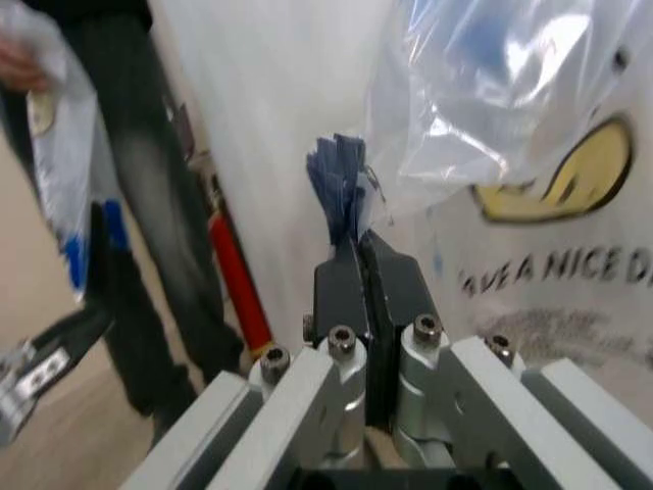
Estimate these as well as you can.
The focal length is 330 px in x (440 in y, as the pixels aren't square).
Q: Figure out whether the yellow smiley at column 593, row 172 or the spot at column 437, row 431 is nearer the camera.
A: the spot at column 437, row 431
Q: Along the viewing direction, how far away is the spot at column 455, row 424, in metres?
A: 0.081 metres
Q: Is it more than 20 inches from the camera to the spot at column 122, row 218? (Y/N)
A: Y
